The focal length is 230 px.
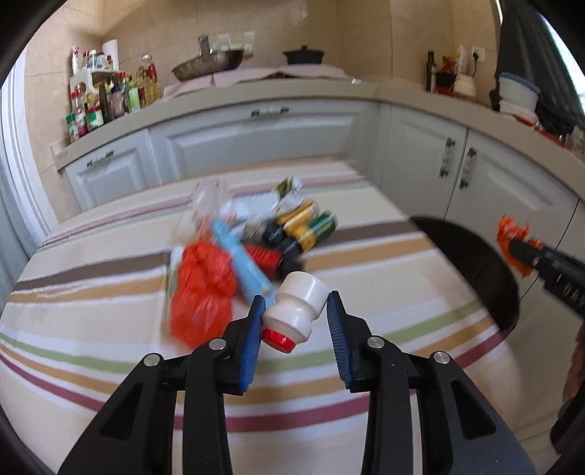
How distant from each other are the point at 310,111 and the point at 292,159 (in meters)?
0.186

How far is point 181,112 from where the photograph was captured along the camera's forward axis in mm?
517

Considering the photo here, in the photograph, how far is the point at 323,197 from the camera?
1.031 feet

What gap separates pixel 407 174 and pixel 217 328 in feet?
2.493

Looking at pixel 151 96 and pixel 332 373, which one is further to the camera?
pixel 151 96

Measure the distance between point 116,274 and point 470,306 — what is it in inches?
15.10

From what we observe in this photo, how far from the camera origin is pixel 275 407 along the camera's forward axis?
0.375 feet

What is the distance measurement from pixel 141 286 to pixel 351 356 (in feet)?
0.717

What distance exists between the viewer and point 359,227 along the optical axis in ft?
0.838

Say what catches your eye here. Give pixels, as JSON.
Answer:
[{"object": "grey curtain", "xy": [9, 219]}]

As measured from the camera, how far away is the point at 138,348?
13.9 centimetres

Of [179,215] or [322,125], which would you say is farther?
[322,125]

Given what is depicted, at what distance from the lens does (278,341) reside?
0.097m

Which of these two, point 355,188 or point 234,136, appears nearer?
point 355,188

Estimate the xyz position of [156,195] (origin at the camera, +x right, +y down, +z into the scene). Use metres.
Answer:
(-0.264, -0.094, 0.359)

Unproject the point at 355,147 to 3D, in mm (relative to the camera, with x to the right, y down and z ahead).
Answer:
(230, -377, 783)

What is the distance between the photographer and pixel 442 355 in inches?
2.52

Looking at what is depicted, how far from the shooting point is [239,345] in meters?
0.078
